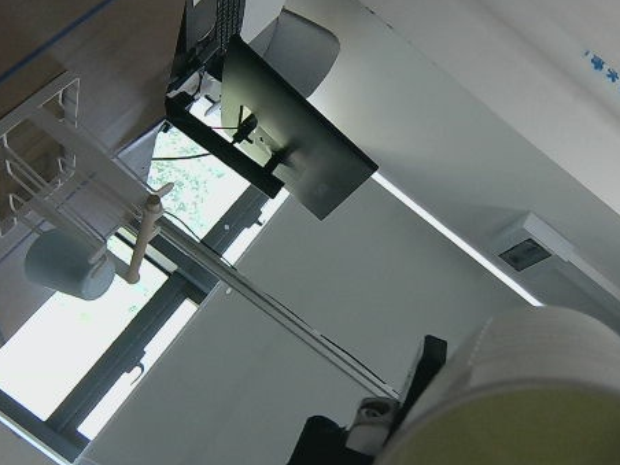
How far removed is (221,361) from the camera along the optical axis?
2564 millimetres

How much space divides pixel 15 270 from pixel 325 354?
0.672 metres

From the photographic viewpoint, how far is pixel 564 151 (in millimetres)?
2358

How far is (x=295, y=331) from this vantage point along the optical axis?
1424 mm

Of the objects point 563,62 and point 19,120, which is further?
point 563,62

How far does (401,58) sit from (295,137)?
1397 mm

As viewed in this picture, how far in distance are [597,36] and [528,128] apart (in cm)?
62.8

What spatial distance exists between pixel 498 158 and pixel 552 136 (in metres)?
0.219

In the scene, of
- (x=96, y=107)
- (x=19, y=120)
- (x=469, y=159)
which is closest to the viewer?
(x=19, y=120)

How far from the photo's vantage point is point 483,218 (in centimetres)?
281.8

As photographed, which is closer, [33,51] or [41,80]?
[33,51]

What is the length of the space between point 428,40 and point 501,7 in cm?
32.8

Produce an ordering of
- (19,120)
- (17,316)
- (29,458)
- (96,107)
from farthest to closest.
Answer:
(29,458) → (17,316) → (96,107) → (19,120)

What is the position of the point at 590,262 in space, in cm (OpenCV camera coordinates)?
(117.8, 12.7, 263.1)

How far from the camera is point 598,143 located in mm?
2412

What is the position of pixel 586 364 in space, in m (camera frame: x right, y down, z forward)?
(0.069, 0.033, 0.157)

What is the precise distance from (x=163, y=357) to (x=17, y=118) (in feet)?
6.477

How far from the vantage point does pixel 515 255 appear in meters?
2.754

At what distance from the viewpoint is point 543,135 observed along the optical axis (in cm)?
235.5

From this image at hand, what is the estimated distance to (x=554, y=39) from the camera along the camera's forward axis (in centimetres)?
234.5

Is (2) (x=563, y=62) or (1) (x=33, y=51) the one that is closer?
(1) (x=33, y=51)

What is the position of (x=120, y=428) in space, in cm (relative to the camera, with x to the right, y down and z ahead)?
(-70.4, 72.9, 240.9)

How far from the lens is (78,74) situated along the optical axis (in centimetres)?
73.6
